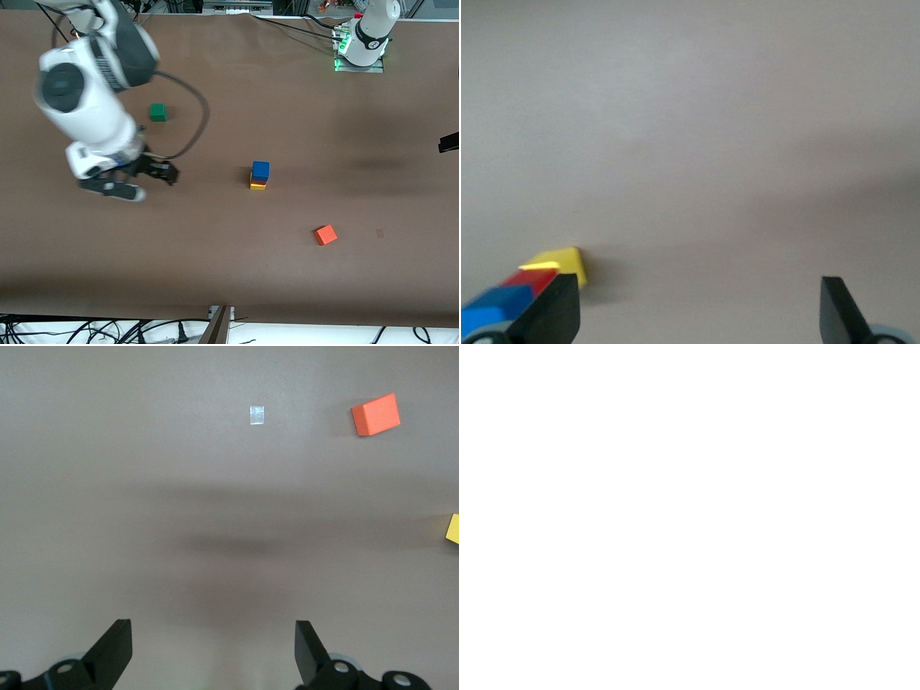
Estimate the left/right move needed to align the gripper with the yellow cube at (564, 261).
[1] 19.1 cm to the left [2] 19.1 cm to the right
1
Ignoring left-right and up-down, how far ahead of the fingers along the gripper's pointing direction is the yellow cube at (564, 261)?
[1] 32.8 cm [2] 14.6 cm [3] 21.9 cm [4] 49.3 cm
1
